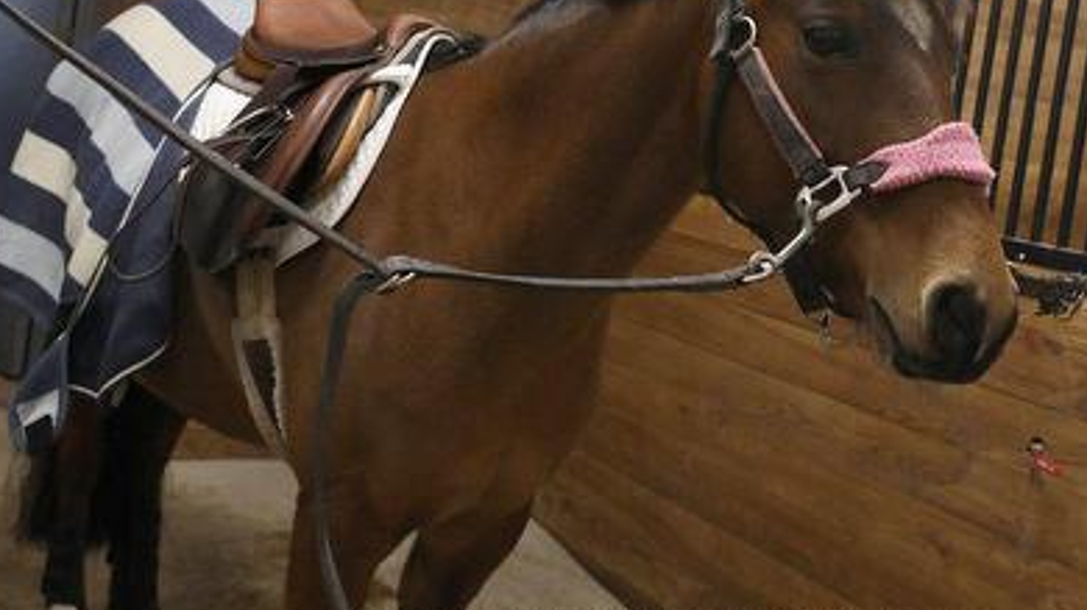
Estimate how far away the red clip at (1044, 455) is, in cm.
170.0
